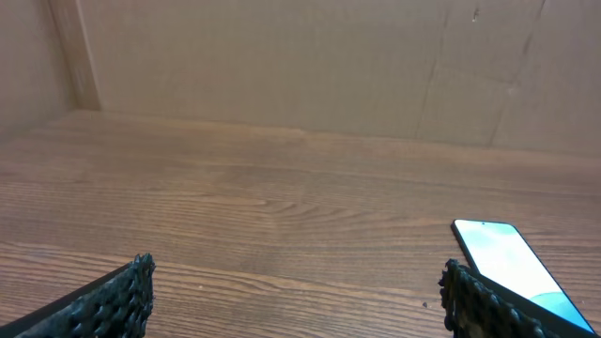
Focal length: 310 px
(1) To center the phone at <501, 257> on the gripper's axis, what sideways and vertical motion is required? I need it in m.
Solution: right by 0.217 m, down by 0.158 m
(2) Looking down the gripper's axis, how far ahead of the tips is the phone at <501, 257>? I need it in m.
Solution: 0.182 m
